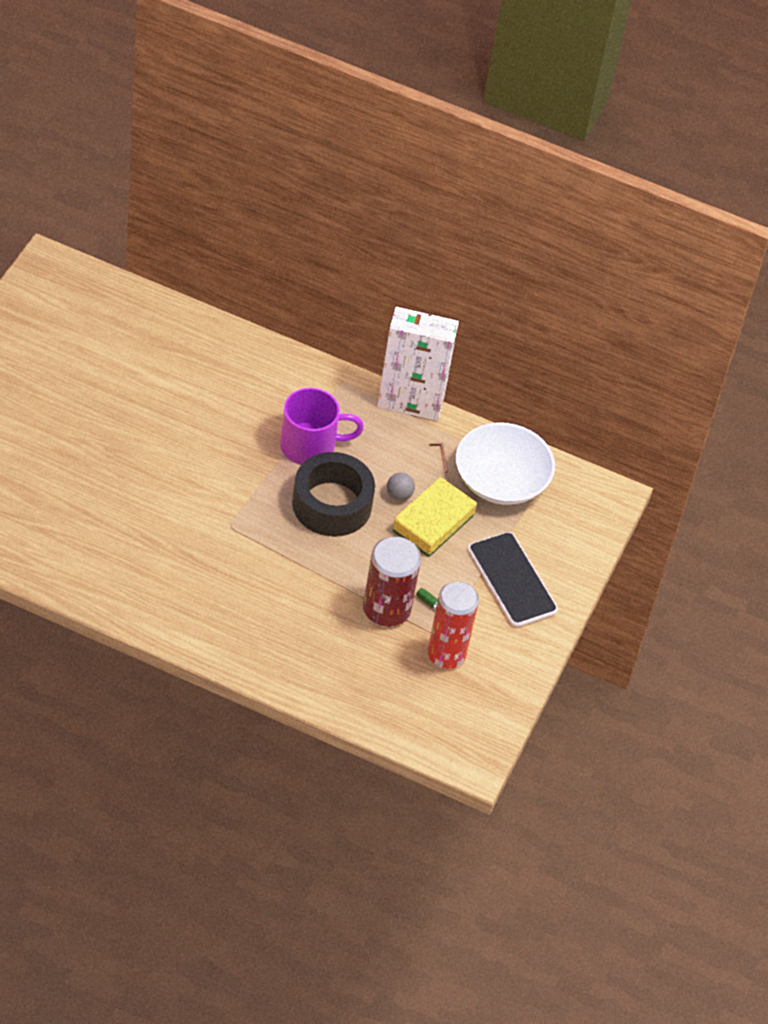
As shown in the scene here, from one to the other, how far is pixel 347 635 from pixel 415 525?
192 millimetres

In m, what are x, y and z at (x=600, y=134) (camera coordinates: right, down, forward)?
(0.451, -0.786, 5.579)

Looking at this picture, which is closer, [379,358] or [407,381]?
[407,381]

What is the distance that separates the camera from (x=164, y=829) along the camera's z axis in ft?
14.623

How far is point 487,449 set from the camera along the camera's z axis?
12.407 ft

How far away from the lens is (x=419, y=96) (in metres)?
3.920

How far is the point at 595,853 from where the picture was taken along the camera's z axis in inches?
177.78

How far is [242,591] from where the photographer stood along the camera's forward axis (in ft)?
11.836

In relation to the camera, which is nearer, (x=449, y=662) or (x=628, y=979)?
(x=449, y=662)

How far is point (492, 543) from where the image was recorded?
3688mm

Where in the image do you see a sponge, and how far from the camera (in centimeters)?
[434, 516], 367.9 centimeters

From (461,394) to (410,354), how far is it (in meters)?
0.625

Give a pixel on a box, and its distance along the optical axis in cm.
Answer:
(417, 363), 373.6 cm

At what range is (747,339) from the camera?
5.269 meters

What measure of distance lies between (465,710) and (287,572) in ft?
1.039

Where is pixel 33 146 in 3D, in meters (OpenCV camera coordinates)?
(-0.705, -0.735, 5.387)

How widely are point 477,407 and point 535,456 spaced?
0.587 m

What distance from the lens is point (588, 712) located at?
15.385ft
